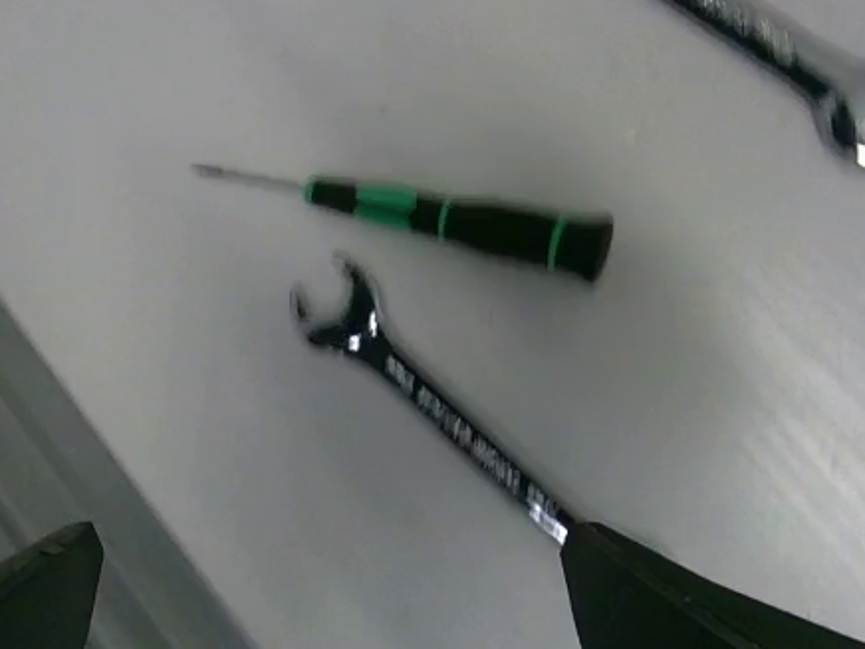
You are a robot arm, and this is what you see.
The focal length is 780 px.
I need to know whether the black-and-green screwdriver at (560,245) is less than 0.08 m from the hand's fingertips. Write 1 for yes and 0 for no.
0

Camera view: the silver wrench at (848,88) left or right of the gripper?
right

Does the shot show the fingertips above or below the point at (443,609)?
above

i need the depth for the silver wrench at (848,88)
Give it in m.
0.203

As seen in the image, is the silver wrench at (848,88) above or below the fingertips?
above

